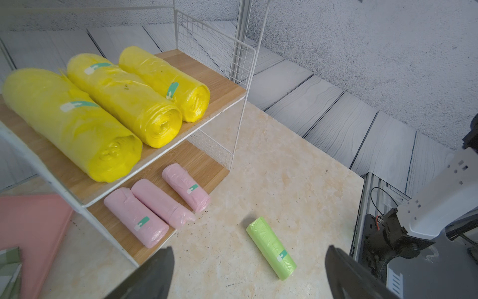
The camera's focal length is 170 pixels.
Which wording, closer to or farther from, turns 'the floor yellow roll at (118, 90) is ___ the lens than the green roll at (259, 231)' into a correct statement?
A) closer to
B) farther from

A

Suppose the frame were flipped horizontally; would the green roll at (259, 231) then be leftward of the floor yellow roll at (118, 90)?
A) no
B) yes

B

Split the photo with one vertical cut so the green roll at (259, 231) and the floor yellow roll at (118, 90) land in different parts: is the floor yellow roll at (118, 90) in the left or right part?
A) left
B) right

A

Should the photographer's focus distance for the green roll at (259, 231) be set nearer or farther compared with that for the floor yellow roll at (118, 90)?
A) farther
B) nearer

A

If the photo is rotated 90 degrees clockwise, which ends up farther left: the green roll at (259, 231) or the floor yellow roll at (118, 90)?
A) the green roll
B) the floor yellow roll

A

